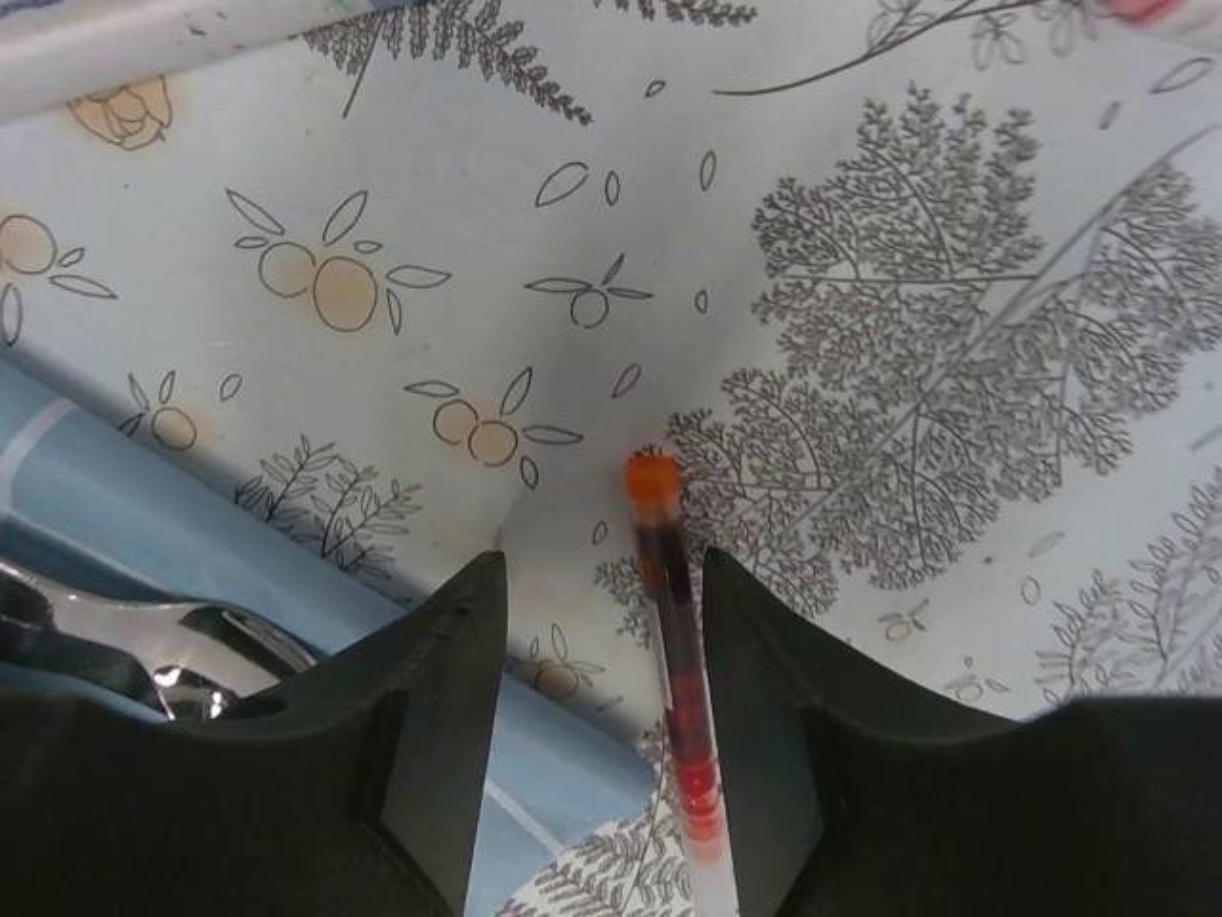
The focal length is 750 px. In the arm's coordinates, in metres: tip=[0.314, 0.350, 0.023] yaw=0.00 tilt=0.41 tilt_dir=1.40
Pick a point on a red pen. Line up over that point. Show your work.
Red pen: pixel (669, 631)
Going straight down, the gripper lands at: (603, 551)
Error right in the image ≈ 0.013 m
Error up in the image ≈ -0.017 m
Image right, in the arm's axes = (cos(yaw), sin(yaw)) = (cos(0.00), sin(0.00)) = (1.000, 0.000)
Image up, in the arm's axes = (-sin(yaw), cos(yaw)) = (0.000, 1.000)
Move = error right * image right + error up * image up = 0.013 * (1.000, 0.000) + (-0.017) * (0.000, 1.000) = (0.013, -0.017) m
Goal = tip + move = (0.314, 0.350) + (0.013, -0.017) = (0.327, 0.333) m
Distance to move = sqrt(0.013^2 + (-0.017)^2) = 0.021 m
Already lined up (within 0.02 m)? 0.021 >= 0.02, so no
